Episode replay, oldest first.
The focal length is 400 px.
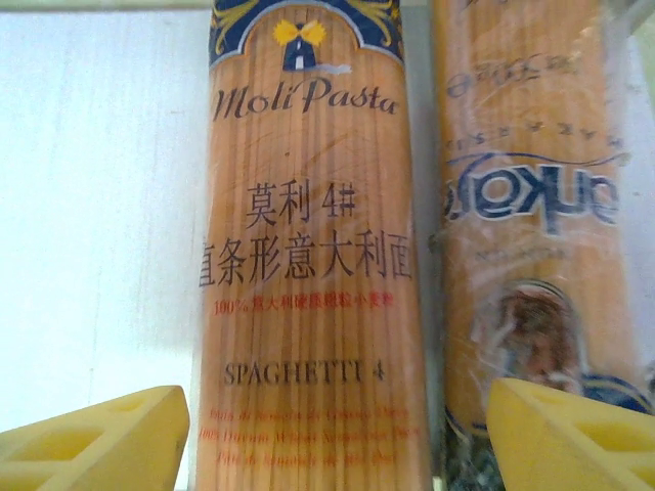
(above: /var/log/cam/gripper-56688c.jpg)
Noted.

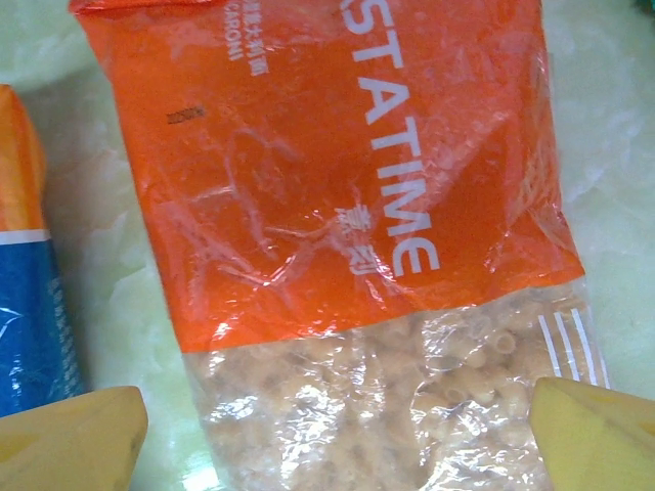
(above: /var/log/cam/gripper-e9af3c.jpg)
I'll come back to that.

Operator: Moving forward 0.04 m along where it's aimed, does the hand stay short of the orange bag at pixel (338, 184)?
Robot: Yes
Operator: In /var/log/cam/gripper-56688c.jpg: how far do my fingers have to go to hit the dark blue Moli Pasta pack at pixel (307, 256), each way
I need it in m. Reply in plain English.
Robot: Looks like 0.009 m to the left, 0.018 m up and 0.040 m forward.
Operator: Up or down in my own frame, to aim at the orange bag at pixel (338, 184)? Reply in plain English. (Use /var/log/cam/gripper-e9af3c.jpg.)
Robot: Direction: up.
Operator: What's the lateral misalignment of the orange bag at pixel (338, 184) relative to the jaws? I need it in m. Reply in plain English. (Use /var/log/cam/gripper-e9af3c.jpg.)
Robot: Maybe 0.001 m to the right.
